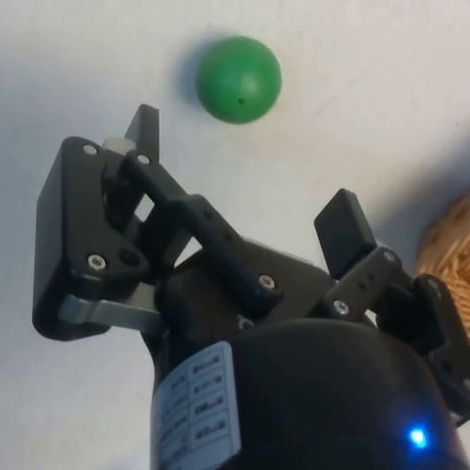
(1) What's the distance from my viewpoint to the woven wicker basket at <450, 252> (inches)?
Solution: 13.3 in.
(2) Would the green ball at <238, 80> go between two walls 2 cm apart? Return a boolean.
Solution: False
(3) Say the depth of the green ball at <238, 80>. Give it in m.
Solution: 0.294 m.
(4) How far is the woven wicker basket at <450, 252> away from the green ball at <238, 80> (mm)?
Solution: 156 mm.
